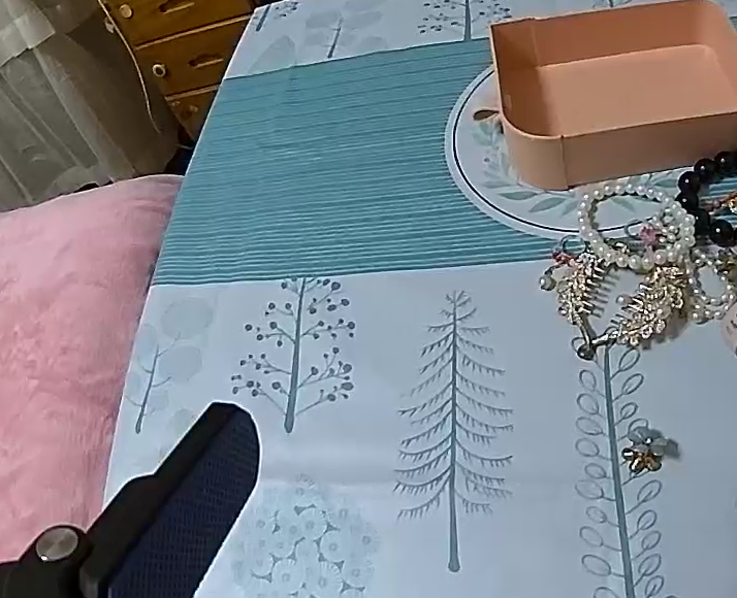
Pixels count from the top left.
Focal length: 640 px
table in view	yes
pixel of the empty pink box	[626, 90]
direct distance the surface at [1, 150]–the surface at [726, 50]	63.3 inches
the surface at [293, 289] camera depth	16.7 inches
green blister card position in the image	not found
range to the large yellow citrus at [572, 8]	not in this picture
